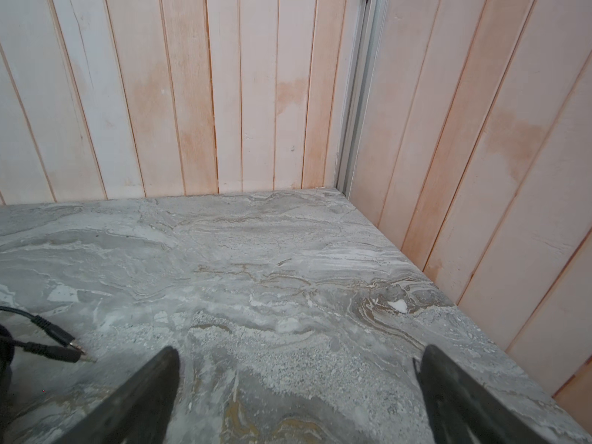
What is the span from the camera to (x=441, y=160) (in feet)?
1.182

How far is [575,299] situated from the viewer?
0.237 m

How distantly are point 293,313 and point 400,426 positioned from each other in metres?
0.123

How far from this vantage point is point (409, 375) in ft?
0.713

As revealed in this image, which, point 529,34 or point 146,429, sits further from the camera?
point 529,34

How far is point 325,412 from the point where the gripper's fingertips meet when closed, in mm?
129

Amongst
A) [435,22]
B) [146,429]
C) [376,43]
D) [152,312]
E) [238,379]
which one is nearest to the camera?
[146,429]

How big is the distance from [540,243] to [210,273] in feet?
1.197

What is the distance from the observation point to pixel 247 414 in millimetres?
184

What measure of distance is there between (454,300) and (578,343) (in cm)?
12.6

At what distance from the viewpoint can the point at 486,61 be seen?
29.4cm

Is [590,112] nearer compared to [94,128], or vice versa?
[590,112]

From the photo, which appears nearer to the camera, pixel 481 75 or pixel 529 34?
pixel 529 34

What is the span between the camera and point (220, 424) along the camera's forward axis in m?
0.178

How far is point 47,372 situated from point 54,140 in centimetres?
37.7

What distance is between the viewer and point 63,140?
41.2 centimetres

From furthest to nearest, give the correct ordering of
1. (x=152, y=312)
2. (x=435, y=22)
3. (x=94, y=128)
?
(x=94, y=128) > (x=435, y=22) > (x=152, y=312)

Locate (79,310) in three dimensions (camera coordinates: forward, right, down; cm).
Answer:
(24.5, -21.2, 8.1)

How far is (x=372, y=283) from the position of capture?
30.9 centimetres

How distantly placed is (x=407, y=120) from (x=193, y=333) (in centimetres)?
42.1

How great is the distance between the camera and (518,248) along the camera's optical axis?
0.914 feet

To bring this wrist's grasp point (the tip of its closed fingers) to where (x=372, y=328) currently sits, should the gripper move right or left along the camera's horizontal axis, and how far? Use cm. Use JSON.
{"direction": "right", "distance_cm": 7.8}

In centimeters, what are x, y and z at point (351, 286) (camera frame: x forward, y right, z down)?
(30.1, 6.6, 7.4)

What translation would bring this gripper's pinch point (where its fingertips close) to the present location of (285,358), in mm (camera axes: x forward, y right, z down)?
(126, -9, 64)

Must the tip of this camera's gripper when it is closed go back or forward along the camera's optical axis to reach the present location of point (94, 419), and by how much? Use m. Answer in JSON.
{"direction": "back", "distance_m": 0.034}

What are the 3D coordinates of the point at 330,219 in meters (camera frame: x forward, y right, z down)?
(0.431, 0.059, -0.004)

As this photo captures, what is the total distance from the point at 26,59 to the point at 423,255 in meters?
0.661
